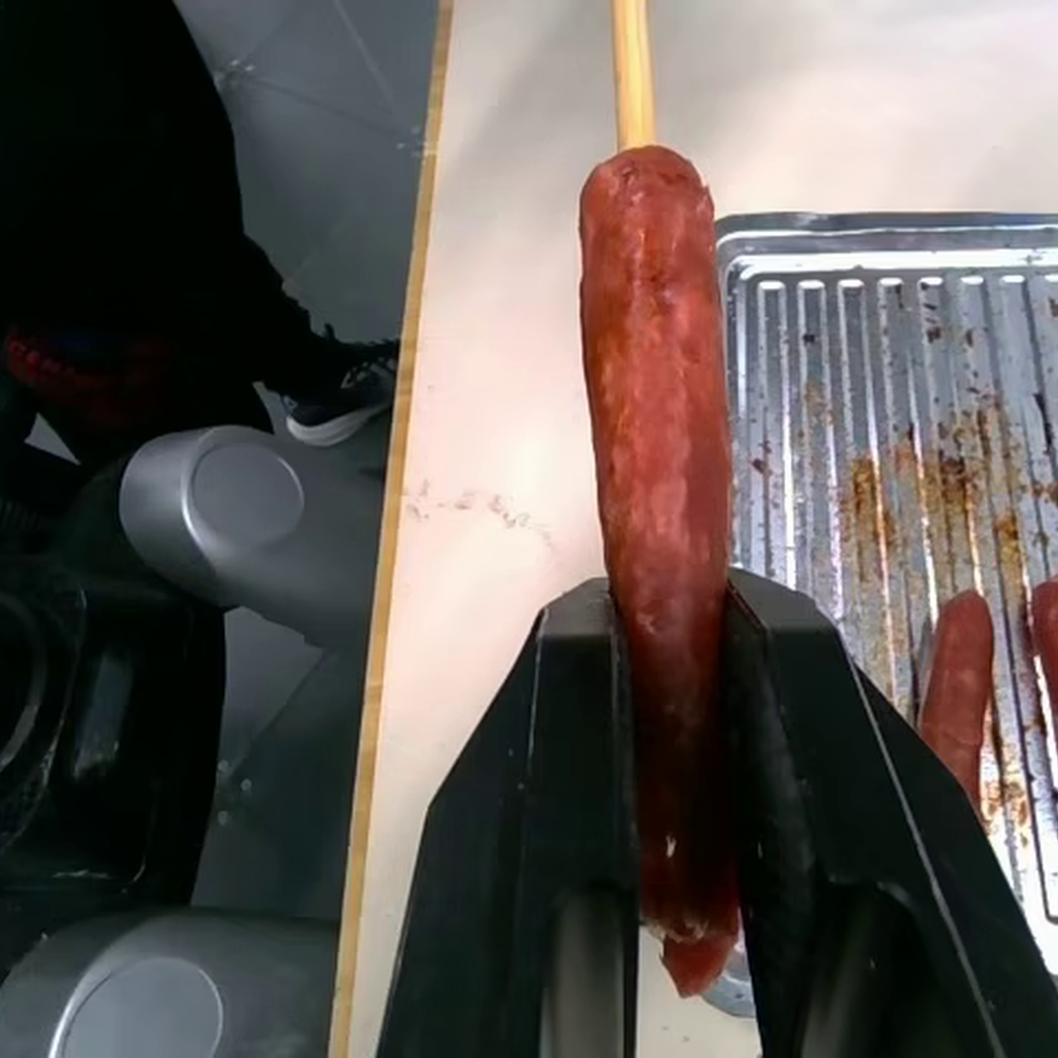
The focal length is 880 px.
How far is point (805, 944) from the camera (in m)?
0.060
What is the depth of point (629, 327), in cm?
9.4
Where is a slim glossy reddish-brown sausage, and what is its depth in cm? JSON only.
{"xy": [657, 530], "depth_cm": 8.7}
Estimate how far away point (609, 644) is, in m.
0.078
